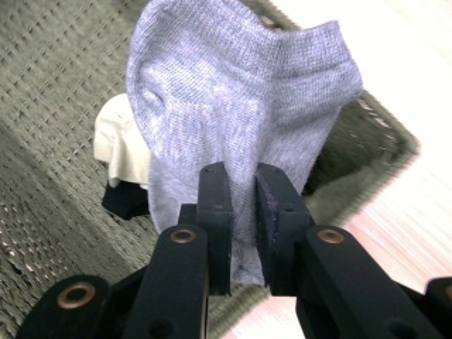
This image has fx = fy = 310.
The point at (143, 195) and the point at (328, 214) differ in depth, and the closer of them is the point at (328, 214).
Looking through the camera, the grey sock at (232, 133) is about 3.9 in away.
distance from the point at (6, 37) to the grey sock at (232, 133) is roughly 13.3 in
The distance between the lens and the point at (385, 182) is 6.8 in.
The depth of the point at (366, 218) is 11.4 in.
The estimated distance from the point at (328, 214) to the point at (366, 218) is 4.6 in.
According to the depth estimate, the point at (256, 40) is 3.6 in from the camera.
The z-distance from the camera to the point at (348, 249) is 2.7 in.
